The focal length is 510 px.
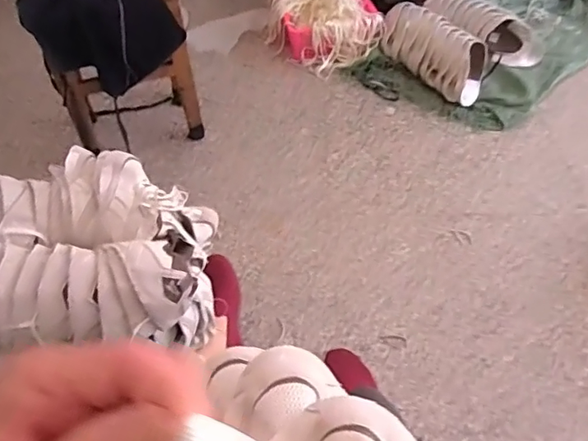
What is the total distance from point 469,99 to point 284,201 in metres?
0.641

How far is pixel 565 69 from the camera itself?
1.557m

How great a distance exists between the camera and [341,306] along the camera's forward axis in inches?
41.54

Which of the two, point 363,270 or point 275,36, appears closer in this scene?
point 363,270

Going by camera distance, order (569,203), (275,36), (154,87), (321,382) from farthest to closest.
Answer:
(275,36) > (154,87) > (569,203) > (321,382)

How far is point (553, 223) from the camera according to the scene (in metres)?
1.201

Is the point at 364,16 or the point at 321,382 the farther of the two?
the point at 364,16

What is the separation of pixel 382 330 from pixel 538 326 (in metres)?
0.307

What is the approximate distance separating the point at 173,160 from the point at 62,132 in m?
0.334

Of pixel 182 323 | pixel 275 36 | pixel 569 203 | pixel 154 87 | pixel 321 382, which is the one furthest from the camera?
pixel 275 36

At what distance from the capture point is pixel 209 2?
178.4 centimetres

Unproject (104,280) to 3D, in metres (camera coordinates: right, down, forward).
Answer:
(-0.249, 0.078, 0.658)

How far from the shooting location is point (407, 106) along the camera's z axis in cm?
144.8

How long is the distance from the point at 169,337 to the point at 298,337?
28.6 cm

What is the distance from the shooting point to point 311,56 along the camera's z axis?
5.114ft

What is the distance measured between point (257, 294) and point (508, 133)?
0.830 m

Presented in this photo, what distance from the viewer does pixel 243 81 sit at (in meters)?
1.532

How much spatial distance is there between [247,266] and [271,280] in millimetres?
65

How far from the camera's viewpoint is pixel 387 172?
4.242ft

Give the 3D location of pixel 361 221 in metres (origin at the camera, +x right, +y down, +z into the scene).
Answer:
(0.157, 0.003, 1.196)

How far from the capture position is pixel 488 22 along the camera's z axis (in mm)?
1526

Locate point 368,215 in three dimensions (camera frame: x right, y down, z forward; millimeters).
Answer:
(176, -11, 1208)

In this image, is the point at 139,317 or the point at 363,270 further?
the point at 363,270
